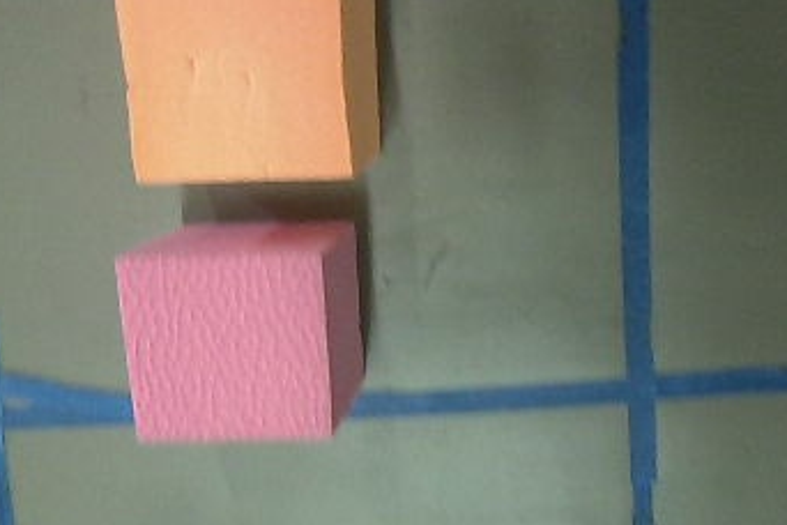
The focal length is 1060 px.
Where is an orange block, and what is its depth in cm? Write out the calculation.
Location: (251, 58)
Opposite edges: (126, 76), (375, 67)
Span in pixels = √((375 − 126)² + (76 − 67)²) = 249 px
Physical span ≈ 7.1 cm
Depth = focal length × physical span / span in pixels = 1060 × 7.1 / 249 = 30.2 cm
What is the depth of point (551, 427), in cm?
37.5
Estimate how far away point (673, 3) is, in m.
0.336
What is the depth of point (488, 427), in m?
0.375
